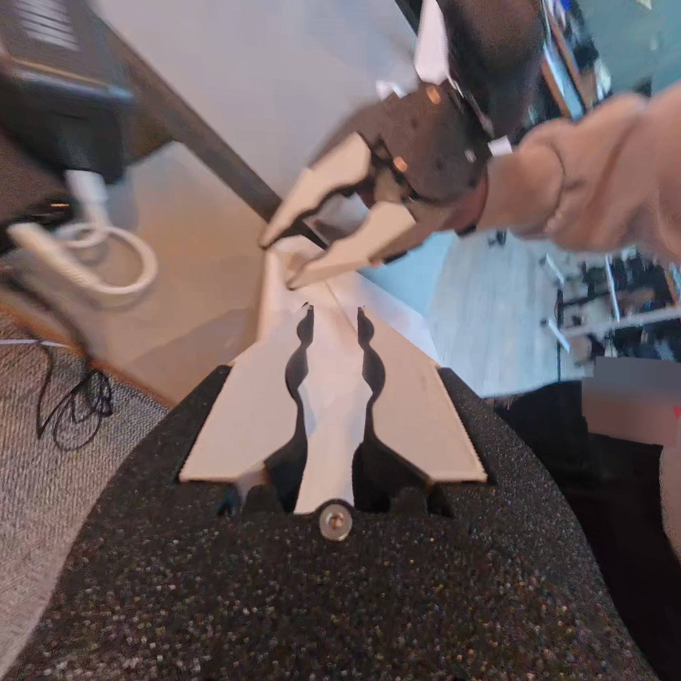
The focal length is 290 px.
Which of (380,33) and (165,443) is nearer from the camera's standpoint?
(165,443)

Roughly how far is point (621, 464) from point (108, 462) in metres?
0.908

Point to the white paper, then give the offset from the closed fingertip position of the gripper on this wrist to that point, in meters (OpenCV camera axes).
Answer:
(324, 372), offset (-0.013, 0.040, 0.079)

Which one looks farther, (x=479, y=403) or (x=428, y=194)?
(x=428, y=194)

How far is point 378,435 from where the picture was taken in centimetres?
7.2

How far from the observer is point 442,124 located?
0.183 metres

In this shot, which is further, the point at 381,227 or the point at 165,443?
the point at 381,227

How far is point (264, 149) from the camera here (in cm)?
25.0

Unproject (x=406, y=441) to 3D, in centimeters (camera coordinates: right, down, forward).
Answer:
(1.6, 2.5, 7.1)

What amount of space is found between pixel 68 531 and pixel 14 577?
0.089 meters

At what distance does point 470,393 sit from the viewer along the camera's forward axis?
0.282 ft

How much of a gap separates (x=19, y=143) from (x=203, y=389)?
0.155 meters

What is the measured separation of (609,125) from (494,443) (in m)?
0.265

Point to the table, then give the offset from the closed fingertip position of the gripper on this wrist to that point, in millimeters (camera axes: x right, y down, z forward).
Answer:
[258,66], offset (-78, -244, 117)

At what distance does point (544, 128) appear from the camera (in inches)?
8.62

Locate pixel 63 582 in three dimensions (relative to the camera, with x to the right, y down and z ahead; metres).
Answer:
(-0.046, 0.040, 0.048)

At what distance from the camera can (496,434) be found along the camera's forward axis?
2.89 inches

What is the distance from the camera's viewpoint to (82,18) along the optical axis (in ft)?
0.412

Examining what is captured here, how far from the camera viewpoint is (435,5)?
467 mm
